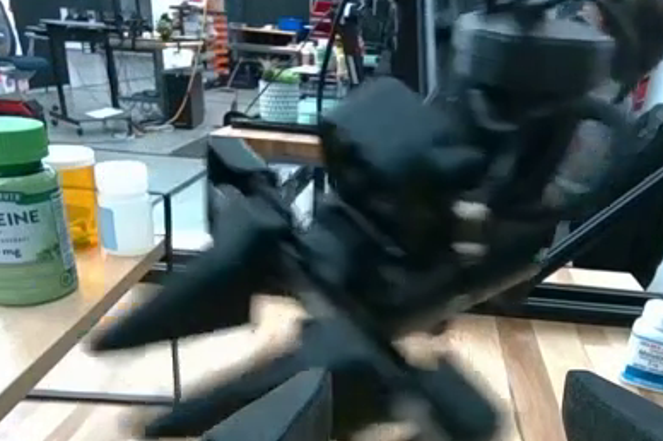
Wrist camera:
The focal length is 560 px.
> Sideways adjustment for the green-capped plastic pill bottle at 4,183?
22.5 cm left.
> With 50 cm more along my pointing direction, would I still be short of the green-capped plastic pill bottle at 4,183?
No.
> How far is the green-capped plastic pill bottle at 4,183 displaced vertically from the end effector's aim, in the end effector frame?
1.4 cm up.
